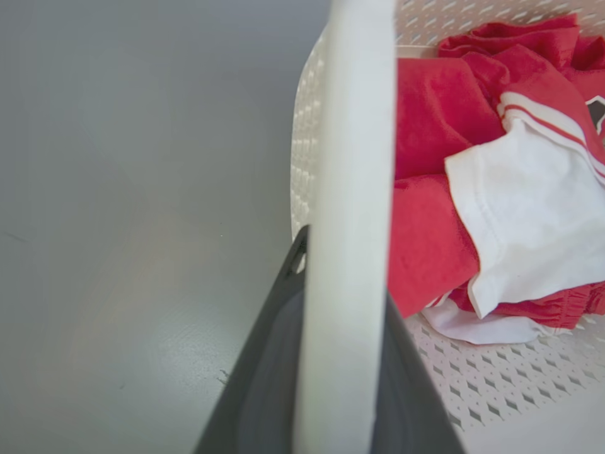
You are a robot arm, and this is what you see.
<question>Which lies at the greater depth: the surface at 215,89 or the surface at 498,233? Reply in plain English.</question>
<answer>It's the surface at 215,89.</answer>
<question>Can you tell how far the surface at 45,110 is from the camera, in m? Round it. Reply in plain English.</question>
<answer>0.21 m.</answer>
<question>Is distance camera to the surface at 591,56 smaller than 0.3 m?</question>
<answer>Yes</answer>
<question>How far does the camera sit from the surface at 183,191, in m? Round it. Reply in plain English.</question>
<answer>0.22 m, roughly.</answer>
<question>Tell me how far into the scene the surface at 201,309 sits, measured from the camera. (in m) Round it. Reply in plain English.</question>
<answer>Looks like 0.23 m.</answer>
